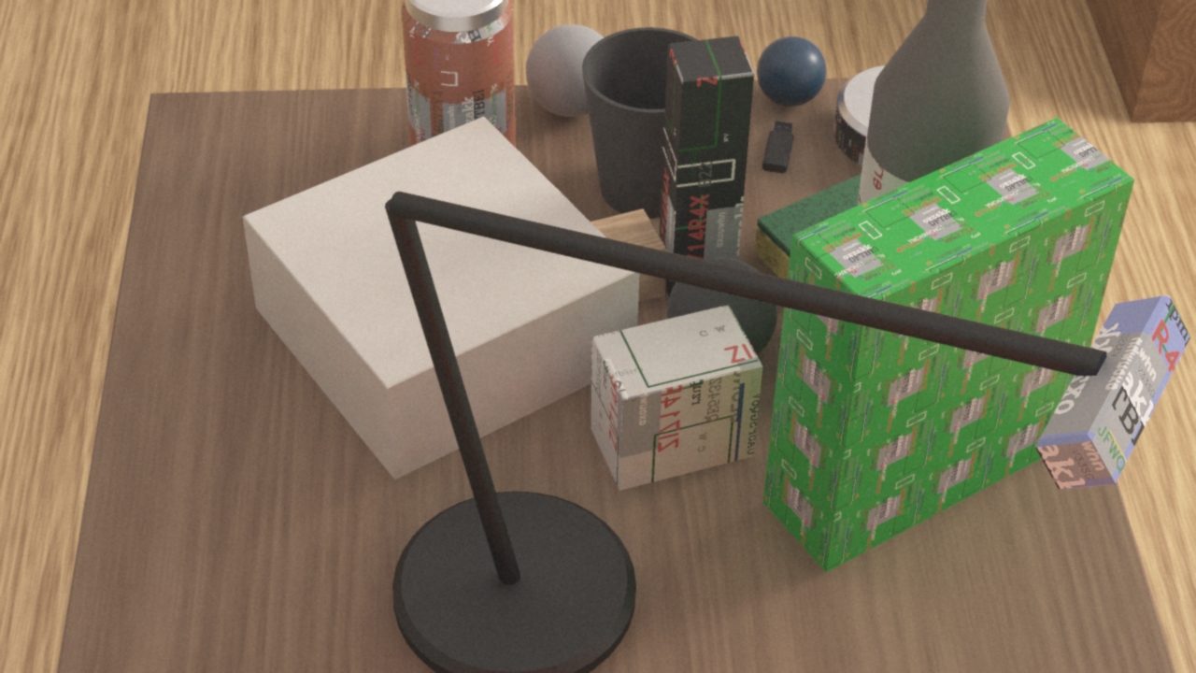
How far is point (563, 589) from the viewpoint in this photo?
1105 millimetres

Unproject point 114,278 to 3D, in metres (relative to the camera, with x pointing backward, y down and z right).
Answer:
(-2.335, -0.067, -0.553)

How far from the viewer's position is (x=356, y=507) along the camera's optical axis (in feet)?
3.829

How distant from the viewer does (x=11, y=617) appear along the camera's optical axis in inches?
78.60

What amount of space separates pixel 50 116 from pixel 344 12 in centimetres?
41.0

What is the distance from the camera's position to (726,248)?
126.5cm

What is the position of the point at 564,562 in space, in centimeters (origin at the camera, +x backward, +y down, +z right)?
(-111.8, 12.4, -1.8)

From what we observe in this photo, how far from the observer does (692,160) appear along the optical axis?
1208mm

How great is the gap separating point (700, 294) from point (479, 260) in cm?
13.2

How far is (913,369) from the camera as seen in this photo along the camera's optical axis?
1.052 metres

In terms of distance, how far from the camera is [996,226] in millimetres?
1030

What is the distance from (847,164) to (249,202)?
402 mm

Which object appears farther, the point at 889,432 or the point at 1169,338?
the point at 889,432

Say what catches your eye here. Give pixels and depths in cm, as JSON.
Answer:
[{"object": "box", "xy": [925, 404], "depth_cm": 108.2}]

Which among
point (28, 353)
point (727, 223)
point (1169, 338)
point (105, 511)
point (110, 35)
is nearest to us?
point (1169, 338)

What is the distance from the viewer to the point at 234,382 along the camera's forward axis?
1.235m

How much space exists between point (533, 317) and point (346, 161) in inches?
10.81

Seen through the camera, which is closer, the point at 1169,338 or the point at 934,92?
the point at 1169,338
